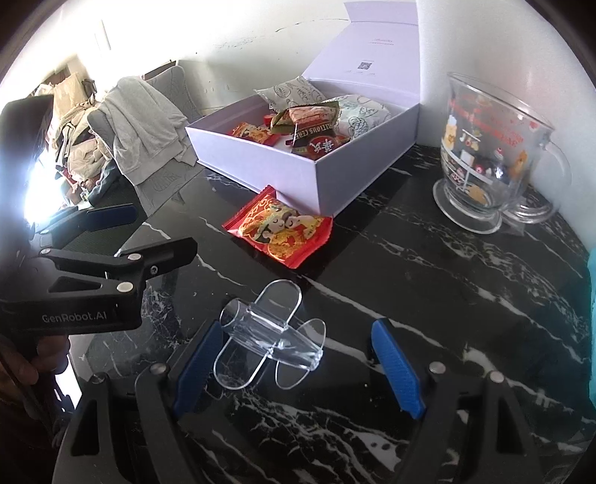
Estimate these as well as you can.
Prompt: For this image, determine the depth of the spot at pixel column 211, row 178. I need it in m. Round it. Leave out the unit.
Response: 0.26

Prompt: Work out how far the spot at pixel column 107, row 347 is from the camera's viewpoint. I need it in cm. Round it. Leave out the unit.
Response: 14

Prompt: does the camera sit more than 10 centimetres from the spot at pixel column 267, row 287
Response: Yep

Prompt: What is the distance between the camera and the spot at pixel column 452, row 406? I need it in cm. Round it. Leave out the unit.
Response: 5

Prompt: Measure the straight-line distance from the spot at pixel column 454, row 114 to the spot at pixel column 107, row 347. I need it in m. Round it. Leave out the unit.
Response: 0.33

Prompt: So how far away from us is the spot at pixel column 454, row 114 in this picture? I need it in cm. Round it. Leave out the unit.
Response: 12

